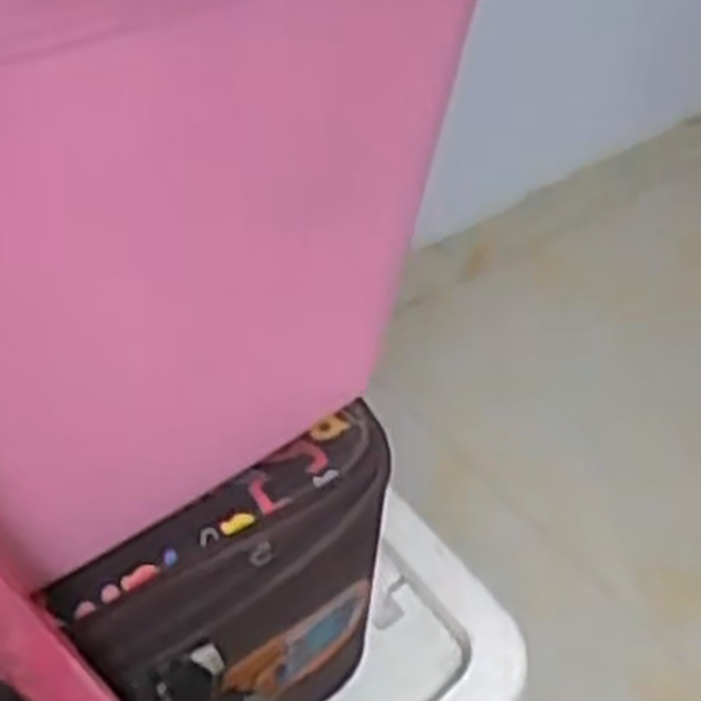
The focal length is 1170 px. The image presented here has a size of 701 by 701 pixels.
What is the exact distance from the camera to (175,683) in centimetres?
51.7

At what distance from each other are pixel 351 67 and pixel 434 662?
40.9 centimetres

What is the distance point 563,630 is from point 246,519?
2.350 feet

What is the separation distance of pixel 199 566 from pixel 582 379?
1200 millimetres

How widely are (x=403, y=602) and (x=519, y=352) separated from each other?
899mm

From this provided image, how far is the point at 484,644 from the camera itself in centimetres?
70.4

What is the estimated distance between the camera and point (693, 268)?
184.6 cm

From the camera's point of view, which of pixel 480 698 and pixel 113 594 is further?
pixel 480 698

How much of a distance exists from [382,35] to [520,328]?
4.011 ft

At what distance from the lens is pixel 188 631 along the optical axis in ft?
1.65

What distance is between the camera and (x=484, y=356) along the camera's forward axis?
5.130 ft

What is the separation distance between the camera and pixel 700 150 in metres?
1.88

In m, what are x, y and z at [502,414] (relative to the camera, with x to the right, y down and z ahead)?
(0.200, 0.083, 1.513)

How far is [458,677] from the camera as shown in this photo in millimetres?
697

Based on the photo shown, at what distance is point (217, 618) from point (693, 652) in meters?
0.77

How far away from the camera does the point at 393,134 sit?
0.49 meters

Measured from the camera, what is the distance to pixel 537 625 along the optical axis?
1.15 meters

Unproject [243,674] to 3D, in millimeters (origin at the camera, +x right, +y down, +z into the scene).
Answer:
(-50, 154, 567)

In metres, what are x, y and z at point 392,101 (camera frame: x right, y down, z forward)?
(0.017, -0.102, 0.472)
